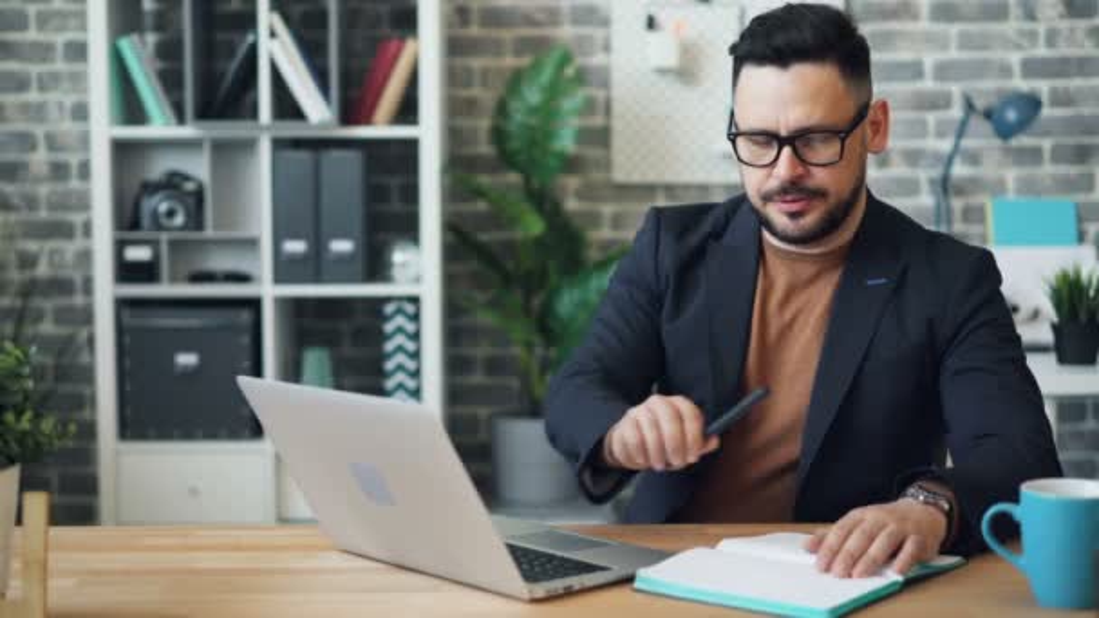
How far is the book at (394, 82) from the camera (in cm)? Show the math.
Opposite edges: (414, 38), (380, 125)
True size ~ 25.0 cm
Size in the image = sqrt((414 - 380)**2 + (125 - 38)**2) = 93 px
Focal length ~ 1340 px
Depth = focal length * true size / size in the image = 1340 * 25.0 / 93 = 360.2 cm
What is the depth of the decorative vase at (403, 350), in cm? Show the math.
Opposite edges: (400, 299), (402, 399)
True size ~ 27.1 cm
Size in the image = sqrt((402 - 400)**2 + (399 - 299)**2) = 100 px
Depth = focal length * true size / size in the image = 1340 * 27.1 / 100 = 363.1 cm
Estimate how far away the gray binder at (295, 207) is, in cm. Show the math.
Opposite edges: (295, 148), (295, 282)
True size ~ 35.5 cm
Size in the image = 282 - 148 = 134 px
Depth = focal length * true size / size in the image = 1340 * 35.5 / 134 = 355.0 cm
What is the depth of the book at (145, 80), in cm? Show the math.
Opposite edges: (125, 34), (165, 125)
True size ~ 26.5 cm
Size in the image = sqrt((165 - 125)**2 + (125 - 34)**2) = 99 px
Depth = focal length * true size / size in the image = 1340 * 26.5 / 99 = 358.7 cm
